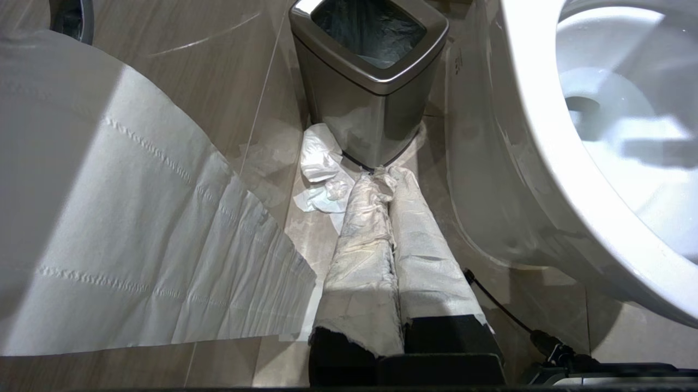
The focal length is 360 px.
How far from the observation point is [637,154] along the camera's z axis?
1.678 feet

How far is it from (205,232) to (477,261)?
0.609 meters

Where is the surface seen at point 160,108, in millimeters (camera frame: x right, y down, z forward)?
(-74, -36, 136)

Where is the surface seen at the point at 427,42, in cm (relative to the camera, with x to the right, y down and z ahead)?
(11.2, -23.6, 51.7)

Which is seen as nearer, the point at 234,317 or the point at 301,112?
the point at 234,317

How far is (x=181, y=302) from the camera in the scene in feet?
0.583

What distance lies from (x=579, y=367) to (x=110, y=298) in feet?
1.611

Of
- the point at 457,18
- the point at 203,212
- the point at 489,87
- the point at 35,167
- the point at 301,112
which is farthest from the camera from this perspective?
the point at 457,18

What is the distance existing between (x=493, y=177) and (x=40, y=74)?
0.555 metres

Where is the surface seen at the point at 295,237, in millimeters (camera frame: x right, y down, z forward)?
(-112, 72, 713)

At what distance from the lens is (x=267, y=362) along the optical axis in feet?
2.080

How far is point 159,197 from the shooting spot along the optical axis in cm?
14.5

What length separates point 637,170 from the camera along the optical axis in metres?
0.507

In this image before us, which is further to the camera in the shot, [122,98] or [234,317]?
[234,317]

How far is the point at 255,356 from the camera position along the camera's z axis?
2.008ft

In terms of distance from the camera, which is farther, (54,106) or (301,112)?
(301,112)

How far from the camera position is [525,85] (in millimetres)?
331

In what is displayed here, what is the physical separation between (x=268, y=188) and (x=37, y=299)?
0.479 meters

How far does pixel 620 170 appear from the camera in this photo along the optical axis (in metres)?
0.512

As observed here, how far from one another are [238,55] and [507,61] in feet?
0.981

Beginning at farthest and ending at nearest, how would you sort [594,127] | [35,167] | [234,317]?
[594,127], [234,317], [35,167]

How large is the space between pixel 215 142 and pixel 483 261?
54.4cm

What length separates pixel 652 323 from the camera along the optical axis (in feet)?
2.139
